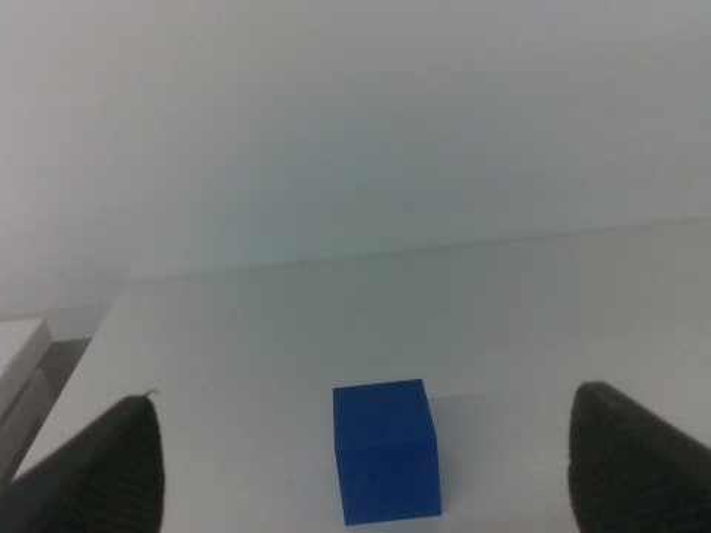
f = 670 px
Camera distance of the blue cube located at <384, 450> (centimeters)? Leave out the unit.
31.8
For this image, determine the depth of the surface at <550, 68>. Measure in centimeters. Leave out the unit.
58.2
I need to know which is nearer the camera, the surface at <55, 270> or the surface at <692, 329>.
surface at <692, 329>
distance from camera to the surface at <274, 376> (centimeters)? Leave out the unit.
47.9
Looking at this photo, is the surface at <605, 91> farther from the camera than the surface at <458, 348>?
yes
how far is it the surface at <550, 68> to the blue cube located at <384, 450>
Measure in centimeters. Leave out the unit.
40.0
what depth is the surface at <196, 82> at
Measure in centimeters. Leave out the unit.
57.6
